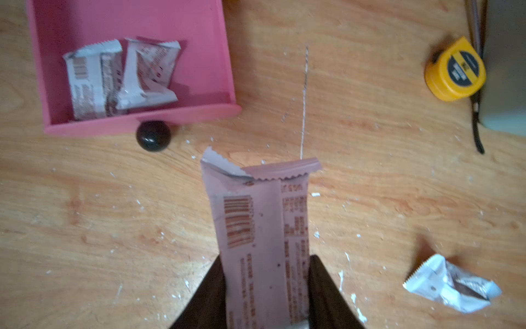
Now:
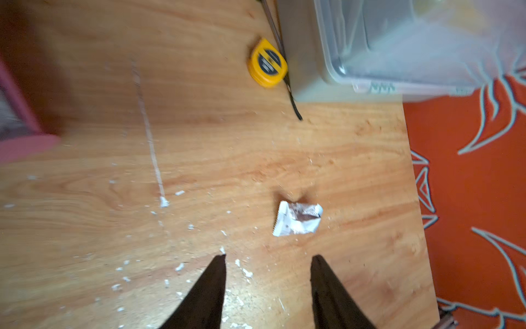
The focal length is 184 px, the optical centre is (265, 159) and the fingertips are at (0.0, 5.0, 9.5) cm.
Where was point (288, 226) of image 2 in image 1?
[436, 289]
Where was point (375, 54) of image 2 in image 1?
out of view
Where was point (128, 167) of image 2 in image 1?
[278, 152]
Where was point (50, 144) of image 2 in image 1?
[231, 114]
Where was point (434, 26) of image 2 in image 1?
out of view
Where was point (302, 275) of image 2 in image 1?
out of view
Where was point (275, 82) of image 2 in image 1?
[462, 95]
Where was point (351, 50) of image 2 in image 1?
out of view
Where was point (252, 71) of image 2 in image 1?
[433, 77]
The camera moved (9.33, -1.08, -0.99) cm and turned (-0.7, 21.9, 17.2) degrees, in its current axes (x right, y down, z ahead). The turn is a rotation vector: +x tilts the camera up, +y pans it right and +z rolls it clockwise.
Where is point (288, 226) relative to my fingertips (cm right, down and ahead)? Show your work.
In image 1: (436, 289)
Lens distortion: small
Without the rotation = (436, 289) rotated by (0.7, -21.9, -17.2) degrees = (357, 222)
Shift in x = 357 - 288 = 69 px
Pixels from centre = 357 - 265 = 92 px
Depth = (focal length * move right - pixels from centre * move ahead) / shift = (184 * 9.33 - 92 * (-0.99)) / 69 = (1716.72 - (-91.08)) / 69 = 1807.8 / 69 = 26.2 cm
Right of the camera ~ 3.3 cm
Down from the camera ~ 8.9 cm
Offset = (right, down, depth) - fingertips = (3.3, 8.9, 26.2) - (0.0, 5.0, 9.5) = (3.3, 3.9, 16.7) cm
If I closed now, would that point be between the fingertips? no
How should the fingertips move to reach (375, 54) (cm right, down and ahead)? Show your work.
In image 1: out of view, so can't triangulate
Depth ~ 21.0 cm
Right of the camera ~ 12.5 cm
Down from the camera ~ -11.2 cm
Offset = (right, down, depth) - fingertips = (12.5, -11.2, 21.0) - (0.0, 5.0, 9.5) = (12.5, -16.2, 11.5) cm
If I closed now, would that point be between the fingertips? no
